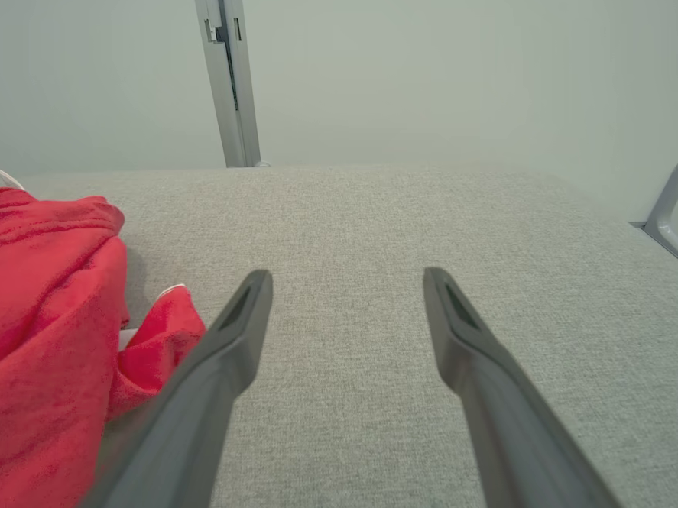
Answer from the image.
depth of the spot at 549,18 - 65 cm.
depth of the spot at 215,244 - 30 cm.
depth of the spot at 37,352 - 13 cm.
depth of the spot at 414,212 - 35 cm.
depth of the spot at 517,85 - 71 cm.
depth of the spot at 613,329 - 24 cm.
